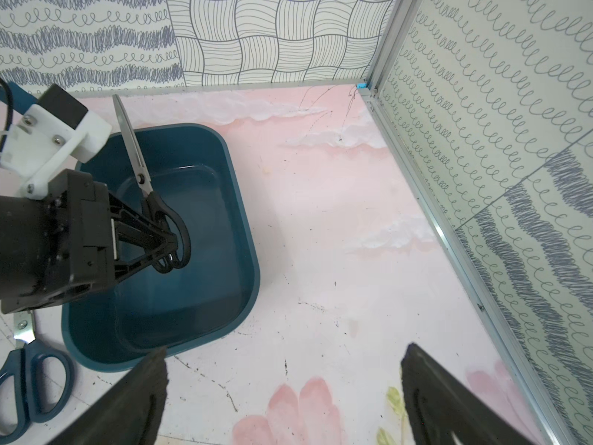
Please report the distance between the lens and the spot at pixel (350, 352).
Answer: Approximately 27.9 cm
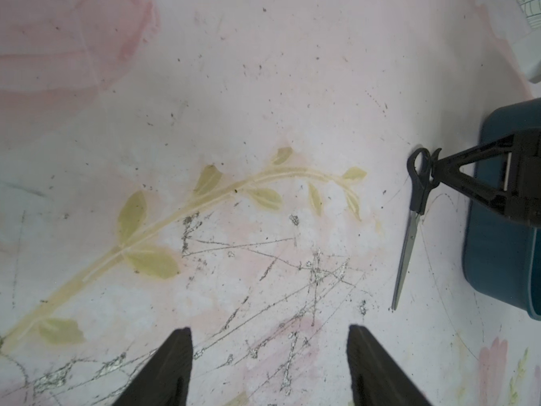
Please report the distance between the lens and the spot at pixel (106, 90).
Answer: Approximately 13.3 cm
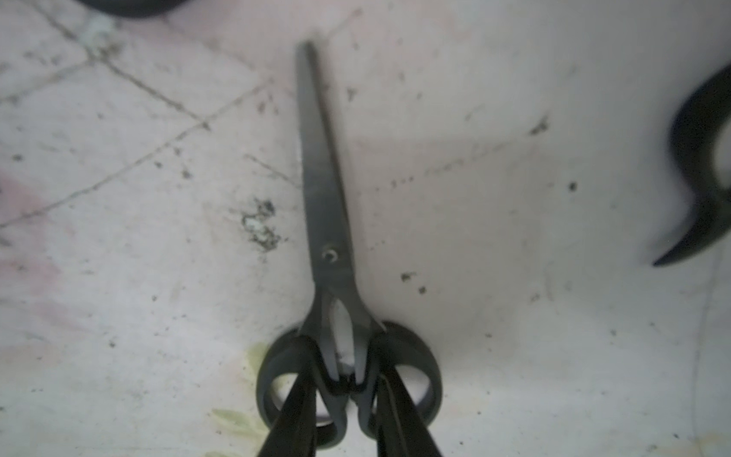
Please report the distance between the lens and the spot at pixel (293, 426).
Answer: Approximately 7.0 cm
